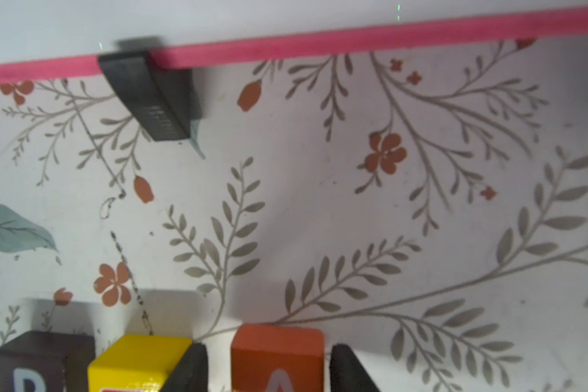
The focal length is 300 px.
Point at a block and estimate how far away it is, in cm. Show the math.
Pixel: (277, 357)
Edges: (231, 388), (323, 389)
Apparent size = √((323 - 231)² + (389 - 388)²) = 92 px
Physical size ≈ 2.8 cm
Depth = focal length × physical size / apparent size = 300 × 2.8 / 92 = 9.1 cm
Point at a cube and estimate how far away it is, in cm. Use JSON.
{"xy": [129, 372], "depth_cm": 9.7}
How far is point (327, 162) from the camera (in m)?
0.101
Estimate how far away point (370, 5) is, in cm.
7.1
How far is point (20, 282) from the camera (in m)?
0.124
